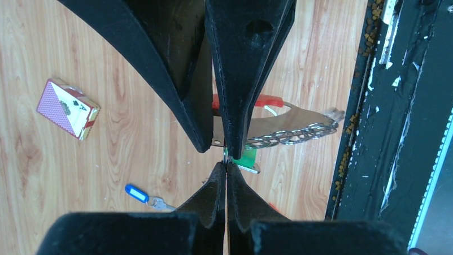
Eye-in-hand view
- Is the playing-card box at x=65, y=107 less than 800mm from where the fingers end?
= Yes.
